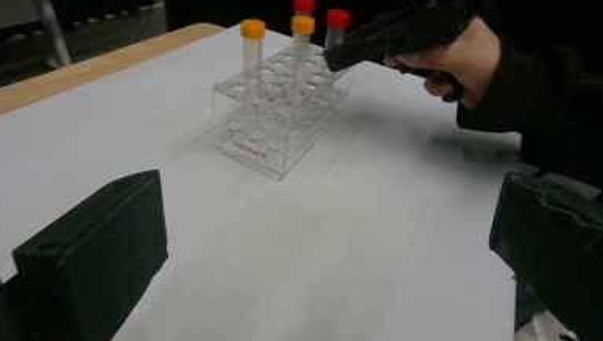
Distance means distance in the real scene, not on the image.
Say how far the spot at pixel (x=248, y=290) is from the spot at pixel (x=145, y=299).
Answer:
around 2.6 inches
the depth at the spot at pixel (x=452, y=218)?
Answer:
around 12.2 inches
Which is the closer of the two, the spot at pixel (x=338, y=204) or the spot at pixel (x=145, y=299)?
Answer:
the spot at pixel (x=145, y=299)
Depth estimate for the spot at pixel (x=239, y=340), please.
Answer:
around 8.2 inches
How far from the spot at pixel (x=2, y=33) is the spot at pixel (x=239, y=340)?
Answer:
around 91.1 inches
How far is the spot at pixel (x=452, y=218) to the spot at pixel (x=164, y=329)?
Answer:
around 9.9 inches
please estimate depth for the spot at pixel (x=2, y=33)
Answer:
around 68.4 inches
